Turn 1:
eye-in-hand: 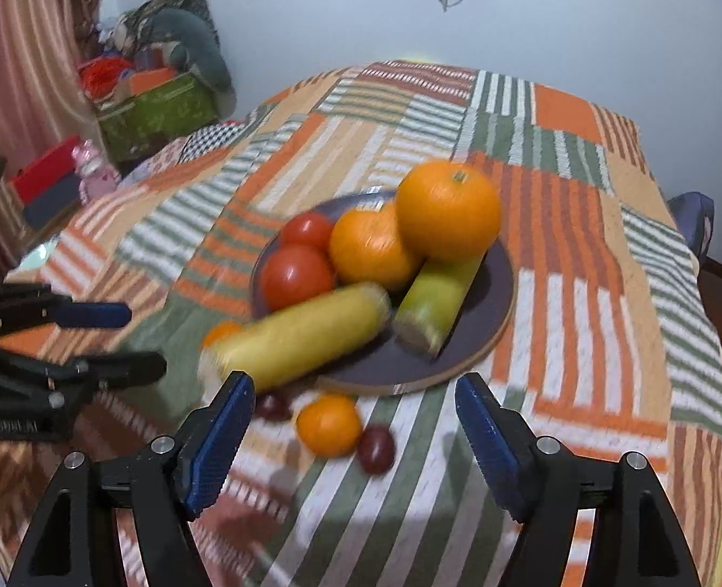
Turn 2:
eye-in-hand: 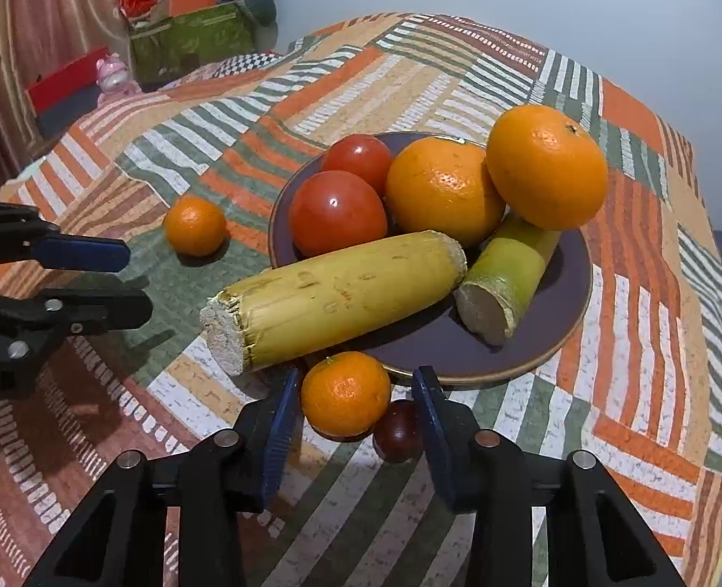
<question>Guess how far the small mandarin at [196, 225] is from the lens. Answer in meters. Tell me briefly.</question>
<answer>The depth of the small mandarin at [196, 225] is 0.164 m.</answer>
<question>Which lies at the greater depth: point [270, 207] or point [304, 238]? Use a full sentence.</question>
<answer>Of point [270, 207] and point [304, 238], the more remote from the camera is point [270, 207].</answer>
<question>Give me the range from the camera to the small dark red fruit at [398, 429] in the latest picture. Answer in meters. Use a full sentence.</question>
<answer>The picture puts the small dark red fruit at [398, 429] in the latest picture at a depth of 0.110 m.</answer>
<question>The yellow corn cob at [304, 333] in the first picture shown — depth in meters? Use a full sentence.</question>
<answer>The estimated depth of the yellow corn cob at [304, 333] in the first picture shown from the camera is 0.169 m.</answer>
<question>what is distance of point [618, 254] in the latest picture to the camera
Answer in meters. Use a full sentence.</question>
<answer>Point [618, 254] in the latest picture has a depth from the camera of 0.199 m.</answer>
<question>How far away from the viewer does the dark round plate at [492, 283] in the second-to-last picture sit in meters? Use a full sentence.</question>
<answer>The dark round plate at [492, 283] in the second-to-last picture is at a depth of 0.217 m.</answer>
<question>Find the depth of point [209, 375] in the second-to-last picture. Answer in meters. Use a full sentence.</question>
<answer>Point [209, 375] in the second-to-last picture sits 0.153 m from the camera.</answer>
